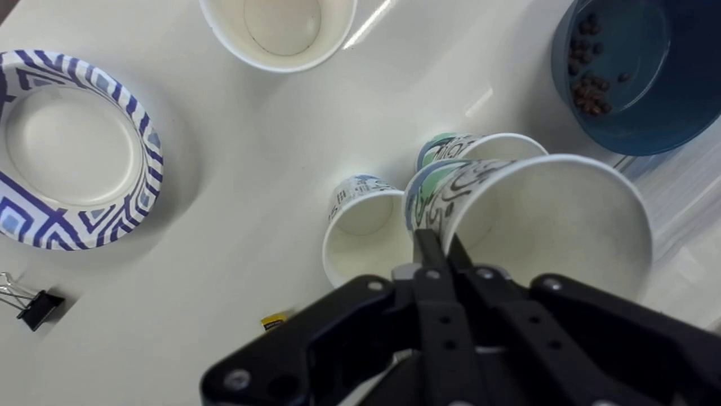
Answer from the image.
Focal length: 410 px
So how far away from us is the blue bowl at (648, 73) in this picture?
The depth is 0.40 m.

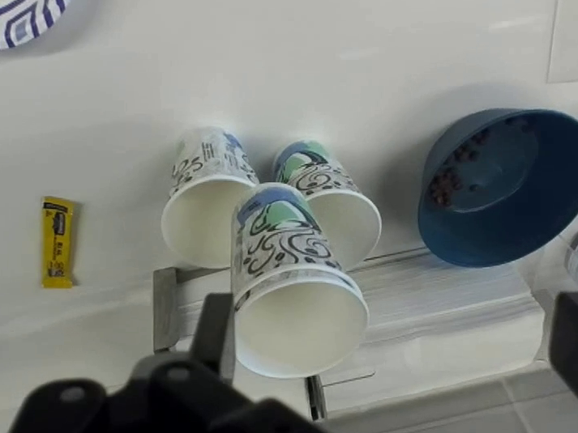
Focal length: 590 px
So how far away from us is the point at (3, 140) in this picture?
The depth is 0.51 m.

